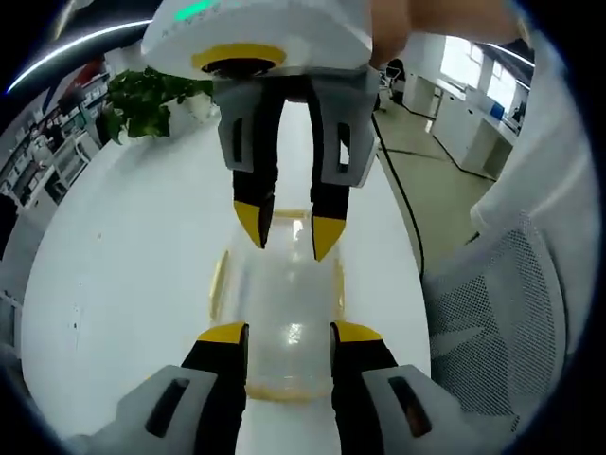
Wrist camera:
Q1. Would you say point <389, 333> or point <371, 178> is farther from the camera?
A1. Point <371, 178>

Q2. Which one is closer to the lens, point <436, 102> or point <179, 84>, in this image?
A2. Point <179, 84>

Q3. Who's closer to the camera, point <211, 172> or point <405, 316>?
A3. Point <405, 316>

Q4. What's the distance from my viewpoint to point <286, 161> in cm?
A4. Around 38.0 centimetres

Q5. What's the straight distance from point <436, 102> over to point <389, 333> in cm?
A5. Around 385.5 centimetres

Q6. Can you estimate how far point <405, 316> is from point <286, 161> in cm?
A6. Around 33.5 centimetres

